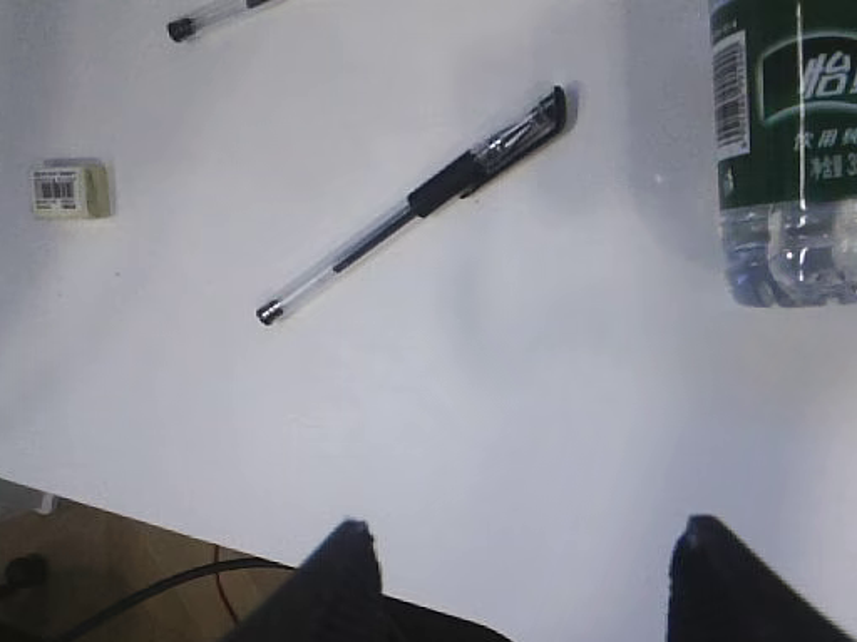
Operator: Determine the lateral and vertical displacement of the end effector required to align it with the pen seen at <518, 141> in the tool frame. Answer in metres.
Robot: Right by 0.003 m, then up by 0.028 m.
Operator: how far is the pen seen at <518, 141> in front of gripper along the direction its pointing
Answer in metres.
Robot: 0.192 m.
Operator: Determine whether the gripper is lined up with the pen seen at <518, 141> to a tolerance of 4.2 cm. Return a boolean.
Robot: True
